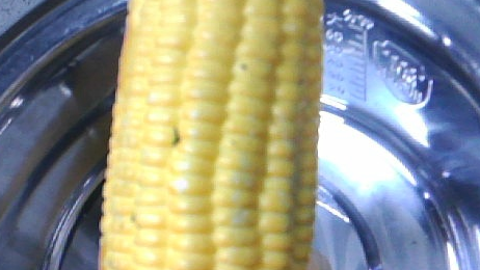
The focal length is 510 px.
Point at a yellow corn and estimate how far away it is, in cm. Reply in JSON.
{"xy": [210, 188], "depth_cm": 9.0}
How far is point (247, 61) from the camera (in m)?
0.091
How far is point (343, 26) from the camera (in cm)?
18.8
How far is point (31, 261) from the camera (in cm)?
24.0
